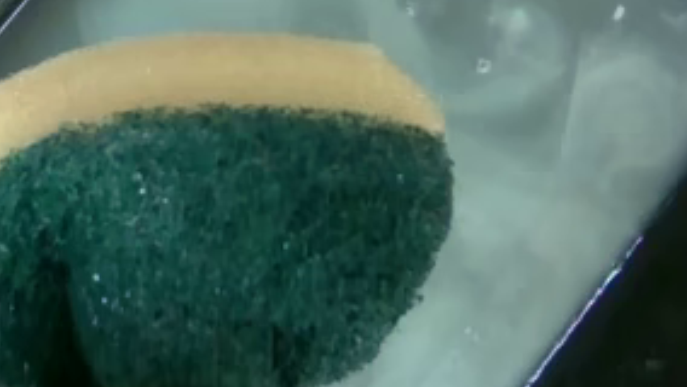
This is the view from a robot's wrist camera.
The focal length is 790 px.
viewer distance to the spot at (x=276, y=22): 17.4 centimetres
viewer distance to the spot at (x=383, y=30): 18.7 centimetres
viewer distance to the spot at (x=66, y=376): 7.4 centimetres
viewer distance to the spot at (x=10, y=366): 7.2 centimetres
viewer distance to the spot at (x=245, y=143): 7.2 centimetres
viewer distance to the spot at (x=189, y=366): 7.3 centimetres
